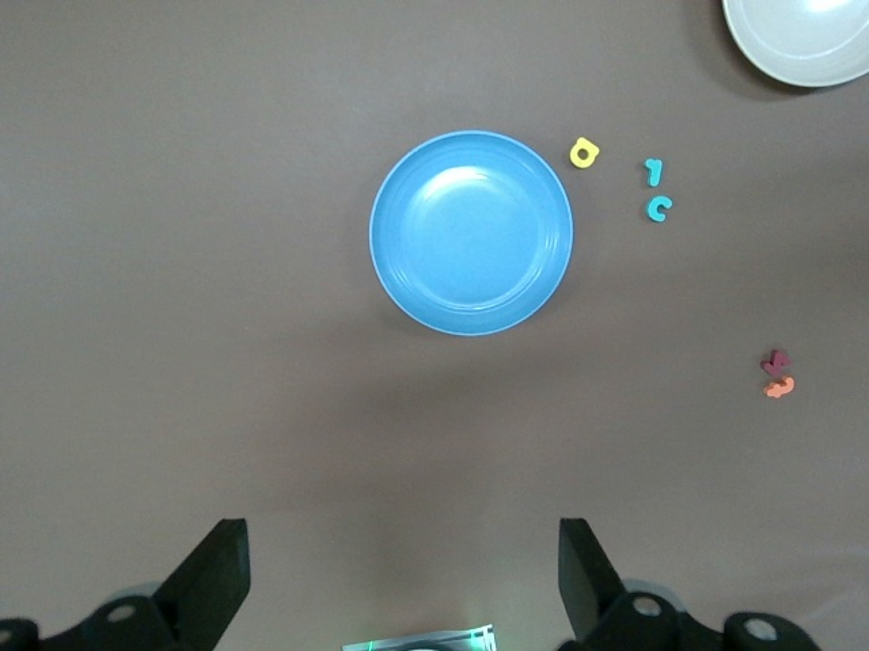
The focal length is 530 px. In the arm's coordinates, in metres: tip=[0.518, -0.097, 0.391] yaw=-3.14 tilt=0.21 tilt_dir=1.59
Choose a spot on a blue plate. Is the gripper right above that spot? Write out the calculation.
Blue plate: at (471, 232)
Where the gripper would land: (426, 281)
Gap right in the picture ≈ 0.047 m
Gap up in the picture ≈ 0.049 m
Picture right, in the arm's axes = (cos(yaw), sin(yaw)) = (cos(-3.14), sin(-3.14)) = (-1.000, -0.002)
Picture up, in the arm's axes = (-sin(yaw), cos(yaw)) = (0.002, -1.000)
Move = gap right × picture right + gap up × picture up = 0.047 × (-1.000, -0.002) + 0.049 × (0.002, -1.000) = (-0.047, -0.049) m
Goal = tip + move = (0.518, -0.097) + (-0.047, -0.049) = (0.471, -0.146) m
Distance to move = √((-0.047)² + (-0.049)²) = 0.068 m
Lined up (within 0.02 m)? 0.068 ≥ 0.02, so no
